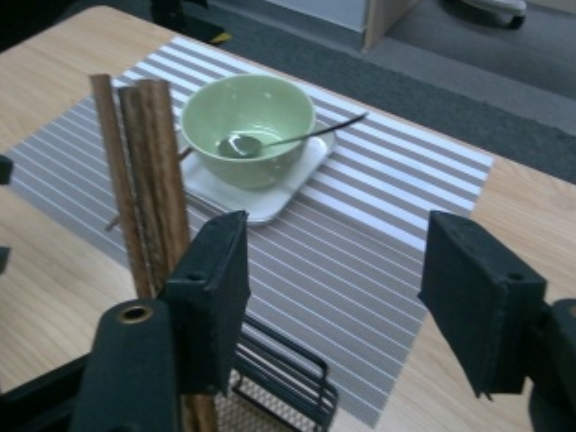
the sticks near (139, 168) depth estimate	16cm
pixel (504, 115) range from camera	135cm
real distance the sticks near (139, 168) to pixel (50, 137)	36cm
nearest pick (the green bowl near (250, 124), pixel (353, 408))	pixel (353, 408)
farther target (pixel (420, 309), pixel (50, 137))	pixel (50, 137)
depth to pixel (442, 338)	31cm
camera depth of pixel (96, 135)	45cm
